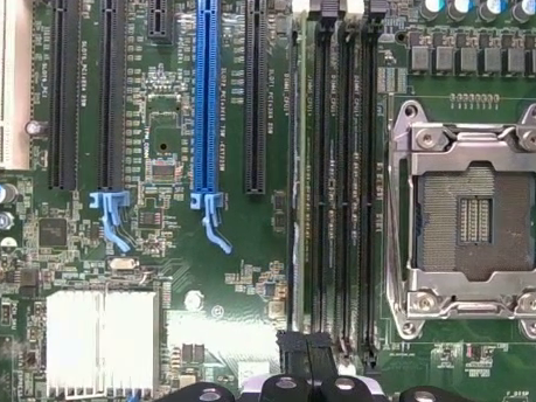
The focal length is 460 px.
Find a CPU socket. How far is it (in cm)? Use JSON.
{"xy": [479, 243], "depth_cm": 19.8}
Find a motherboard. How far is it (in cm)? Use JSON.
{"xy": [245, 117], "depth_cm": 19.6}
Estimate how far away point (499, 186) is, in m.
0.20
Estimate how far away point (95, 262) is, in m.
0.20
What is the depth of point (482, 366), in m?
0.20
